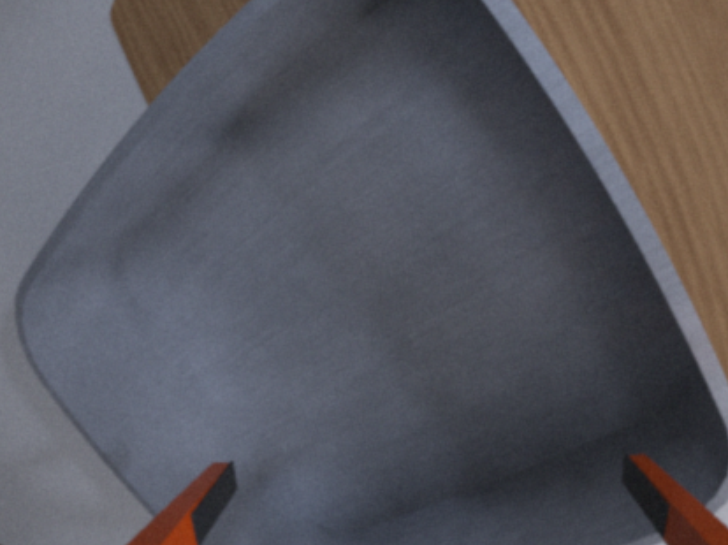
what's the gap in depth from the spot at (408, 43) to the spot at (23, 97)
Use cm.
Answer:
7.4 centimetres
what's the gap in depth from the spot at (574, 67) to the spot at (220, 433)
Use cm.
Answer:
10.9 centimetres
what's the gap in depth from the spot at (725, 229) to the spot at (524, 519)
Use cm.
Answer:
2.8 centimetres
